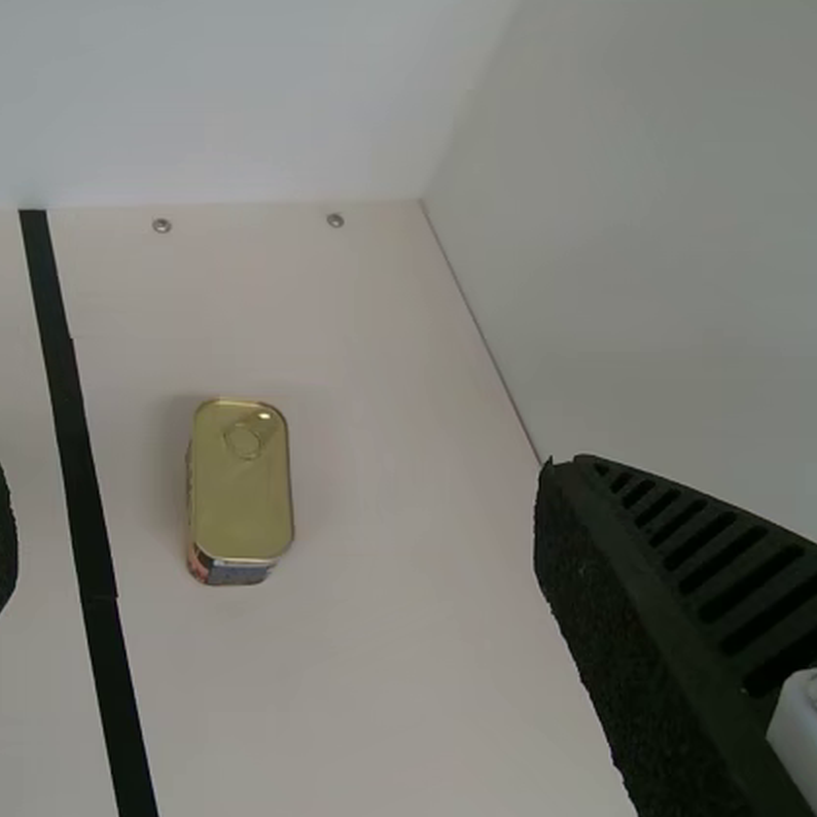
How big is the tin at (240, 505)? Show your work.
Actual size ≈ 10.6 cm
Endpoints: (240, 399), (240, 584)
Size in pixels = 584 − 399 = 185 px
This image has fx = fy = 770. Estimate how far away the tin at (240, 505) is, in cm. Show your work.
Distance from the camera = focal length × actual size / size in pixels = 770 × 10.6 / 185 = 44.1 cm
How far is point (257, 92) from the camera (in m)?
0.52
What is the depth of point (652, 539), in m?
0.09
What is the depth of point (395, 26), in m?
0.50
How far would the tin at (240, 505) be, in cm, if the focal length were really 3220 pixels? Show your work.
Distance from the camera = focal length × actual size / size in pixels = 3220 × 10.6 / 185 = 184.5 cm
